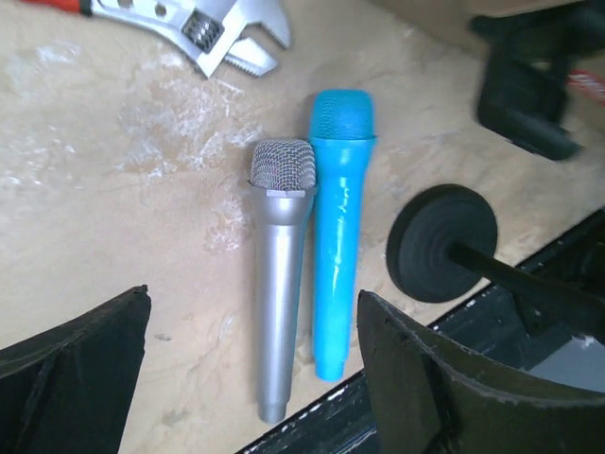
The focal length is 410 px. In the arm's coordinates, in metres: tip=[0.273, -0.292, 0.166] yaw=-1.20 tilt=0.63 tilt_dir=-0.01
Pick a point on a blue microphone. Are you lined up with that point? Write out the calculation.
Blue microphone: pixel (339, 237)
Where the gripper would land if lowered vertically: (204, 207)
Error right in the image ≈ 0.095 m
Error up in the image ≈ -0.020 m
Image right, in the arm's axes = (cos(yaw), sin(yaw)) = (cos(-1.20), sin(-1.20)) = (0.362, -0.932)
Image up, in the arm's axes = (-sin(yaw), cos(yaw)) = (0.932, 0.362)
Move = error right · image right + error up · image up = 0.095 · (0.362, -0.932) + (-0.020) · (0.932, 0.362) = (0.016, -0.096) m
Goal = tip + move = (0.273, -0.292) + (0.016, -0.096) = (0.289, -0.388) m
Distance to move = √(0.016² + (-0.096)²) = 0.097 m
Lined up (within 0.02 m)? 0.097 ≥ 0.02, so no
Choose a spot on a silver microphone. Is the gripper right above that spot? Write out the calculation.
Silver microphone: pixel (281, 274)
Where the gripper would land if lowered vertically: (204, 207)
Error right in the image ≈ 0.051 m
Error up in the image ≈ -0.046 m
Image right, in the arm's axes = (cos(yaw), sin(yaw)) = (cos(-1.20), sin(-1.20)) = (0.362, -0.932)
Image up, in the arm's axes = (-sin(yaw), cos(yaw)) = (0.932, 0.362)
Move = error right · image right + error up · image up = 0.051 · (0.362, -0.932) + (-0.046) · (0.932, 0.362) = (-0.024, -0.064) m
Goal = tip + move = (0.273, -0.292) + (-0.024, -0.064) = (0.249, -0.356) m
Distance to move = √((-0.024)² + (-0.064)²) = 0.068 m
Lined up (within 0.02 m)? 0.068 ≥ 0.02, so no
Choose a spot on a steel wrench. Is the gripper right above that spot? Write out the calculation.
Steel wrench: pixel (198, 27)
Where the gripper would land if lowered vertically: (204, 207)
Error right in the image ≈ -0.001 m
Error up in the image ≈ 0.118 m
Image right, in the arm's axes = (cos(yaw), sin(yaw)) = (cos(-1.20), sin(-1.20)) = (0.362, -0.932)
Image up, in the arm's axes = (-sin(yaw), cos(yaw)) = (0.932, 0.362)
Move = error right · image right + error up · image up = -0.001 · (0.362, -0.932) + 0.118 · (0.932, 0.362) = (0.110, 0.044) m
Goal = tip + move = (0.273, -0.292) + (0.110, 0.044) = (0.383, -0.248) m
Distance to move = √(0.110² + 0.044²) = 0.118 m
Lined up (within 0.02 m)? 0.118 ≥ 0.02, so no
